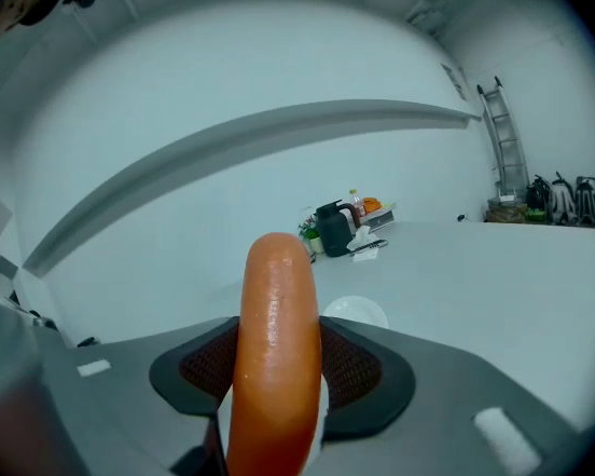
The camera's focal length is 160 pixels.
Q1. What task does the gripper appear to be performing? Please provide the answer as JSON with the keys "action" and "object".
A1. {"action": "holding or moving", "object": "sausage"}

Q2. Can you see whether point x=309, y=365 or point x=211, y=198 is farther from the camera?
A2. point x=211, y=198

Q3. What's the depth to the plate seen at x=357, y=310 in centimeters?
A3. ~32.2 centimeters

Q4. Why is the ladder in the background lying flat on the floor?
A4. It is standing upright against the wall.

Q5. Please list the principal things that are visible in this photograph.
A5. A sausage between gripper fingers, white plates, a dark jug, a plant, a bottle, an orange item, a ladder and some bags are visible.

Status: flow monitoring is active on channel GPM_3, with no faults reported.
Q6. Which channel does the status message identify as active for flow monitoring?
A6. GPM_3

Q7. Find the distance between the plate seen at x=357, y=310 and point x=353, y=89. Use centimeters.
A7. ~108.4 centimeters

